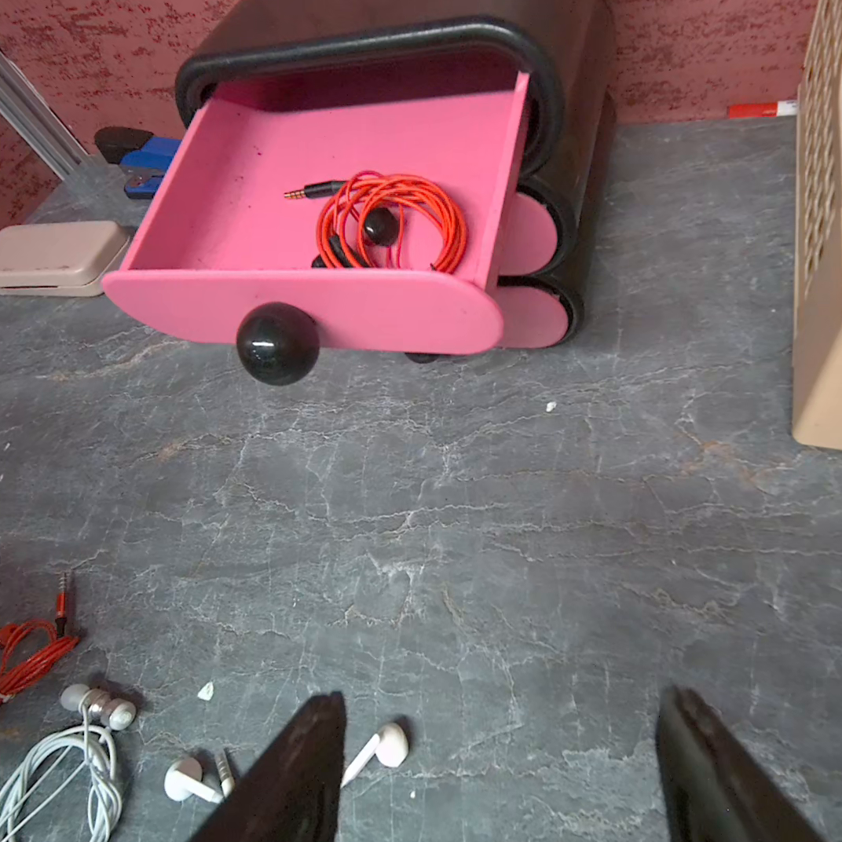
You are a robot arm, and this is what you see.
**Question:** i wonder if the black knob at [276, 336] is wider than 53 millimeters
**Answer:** No.

